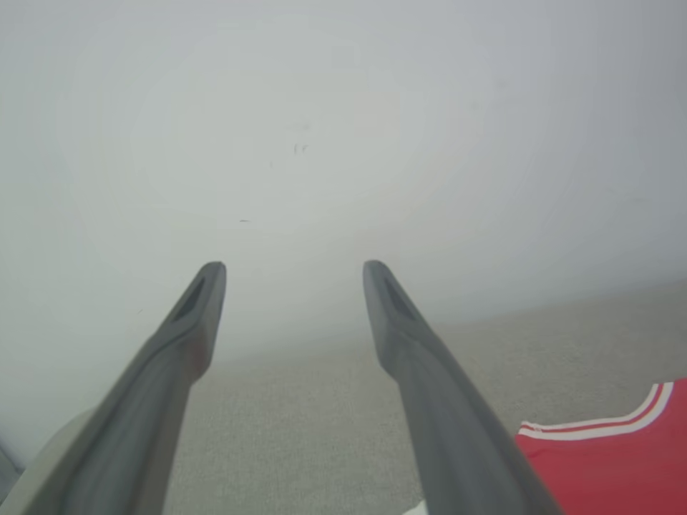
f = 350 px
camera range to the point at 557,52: 51.3 cm.
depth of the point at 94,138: 46.6 cm.
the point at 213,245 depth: 54.7 cm.
